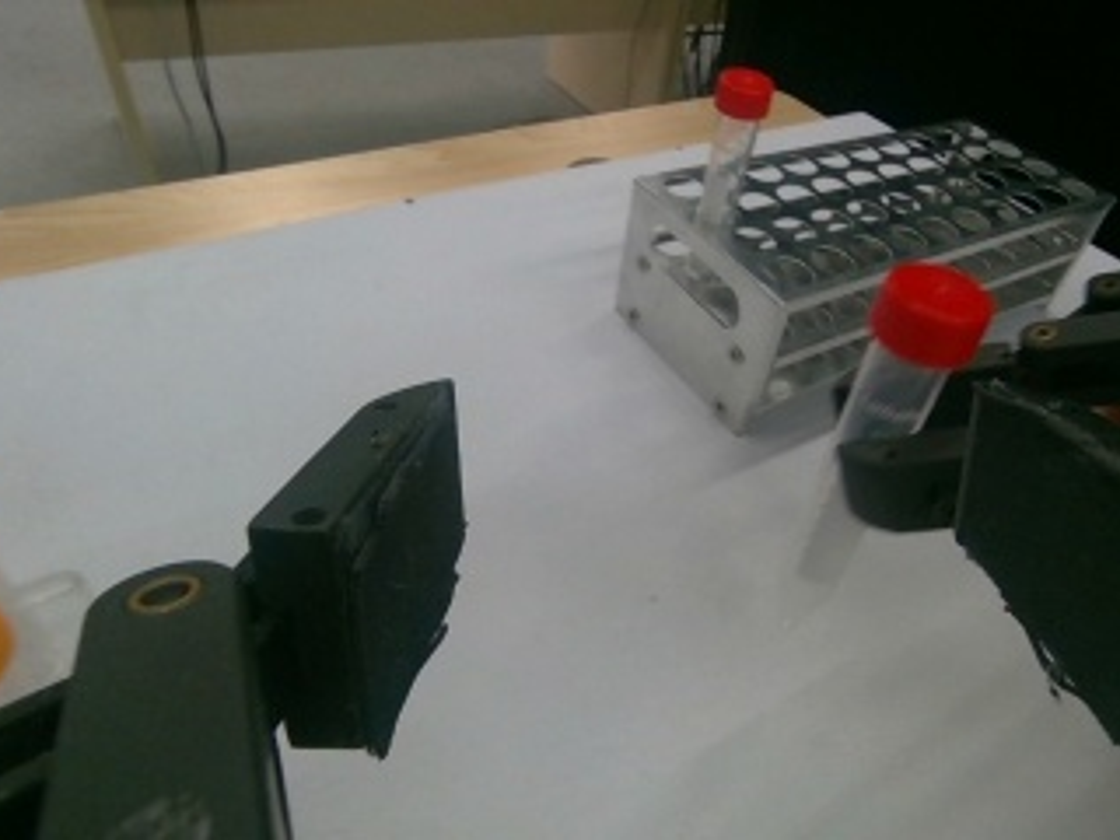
Quick check: width of the red cap seen at (x=936, y=306)? (in cm) Roughly is fine.
2 cm.
